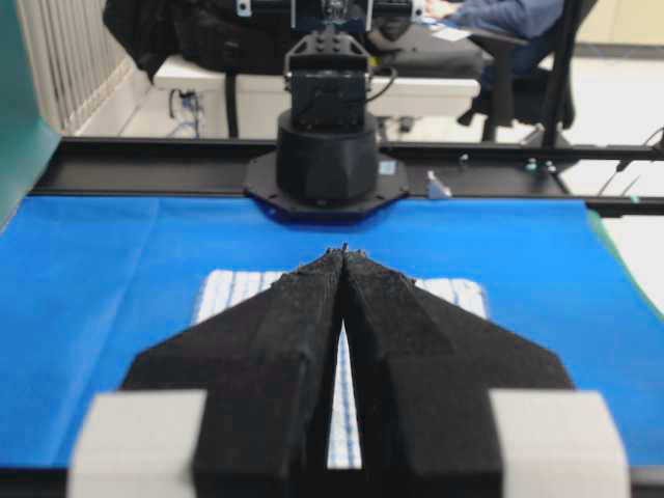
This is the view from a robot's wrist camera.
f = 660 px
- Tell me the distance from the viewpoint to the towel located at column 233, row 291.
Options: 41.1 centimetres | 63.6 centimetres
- 63.6 centimetres
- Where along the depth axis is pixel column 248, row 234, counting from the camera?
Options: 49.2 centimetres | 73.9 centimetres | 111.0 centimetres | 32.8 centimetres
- 73.9 centimetres
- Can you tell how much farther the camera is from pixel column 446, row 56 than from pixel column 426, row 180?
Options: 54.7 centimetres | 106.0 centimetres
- 54.7 centimetres
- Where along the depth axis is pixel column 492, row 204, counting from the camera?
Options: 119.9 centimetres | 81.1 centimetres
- 81.1 centimetres
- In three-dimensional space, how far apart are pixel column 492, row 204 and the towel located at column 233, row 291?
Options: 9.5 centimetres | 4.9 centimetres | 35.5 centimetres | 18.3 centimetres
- 35.5 centimetres
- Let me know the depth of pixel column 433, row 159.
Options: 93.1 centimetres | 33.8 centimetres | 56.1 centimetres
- 93.1 centimetres
